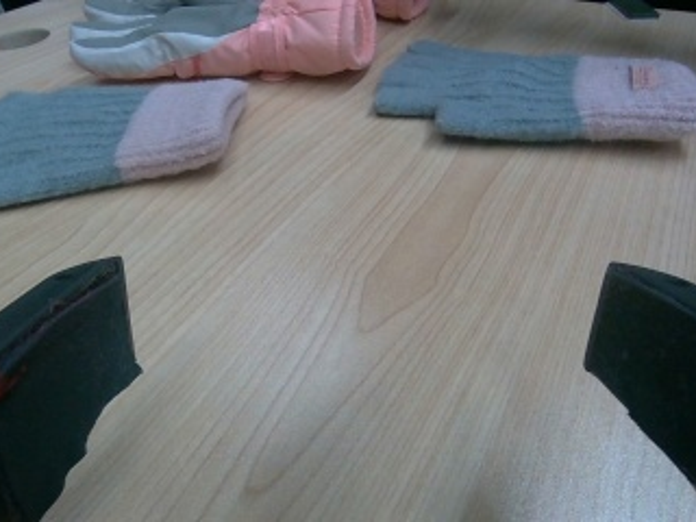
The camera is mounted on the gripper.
1. How far does the surface at (562, 296) lie from the point of view of this shot? Give it in cm.
~16.5 cm
2. Compute the depth of the surface at (357, 207) in camera coordinates. Give it in cm.
~20.2 cm
3. If you measured straight from the surface at (357, 207) to the surface at (501, 414) with a ruler, what would you get? Give it in cm.
~10.1 cm
